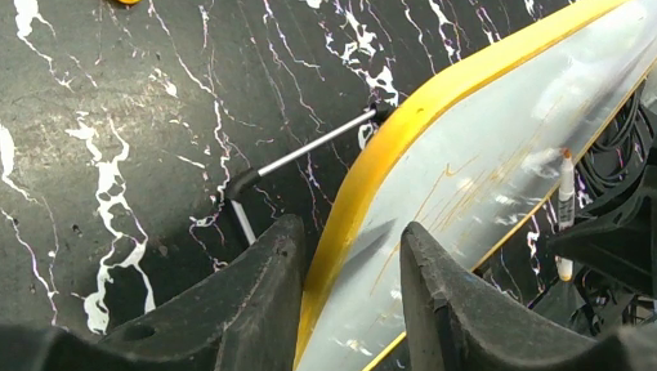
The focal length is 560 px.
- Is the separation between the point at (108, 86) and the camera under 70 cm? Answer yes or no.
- Yes.
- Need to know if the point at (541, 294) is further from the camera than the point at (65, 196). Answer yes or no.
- Yes.
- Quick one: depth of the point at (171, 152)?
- Approximately 33.0 cm.
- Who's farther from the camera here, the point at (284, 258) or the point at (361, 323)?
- The point at (361, 323).
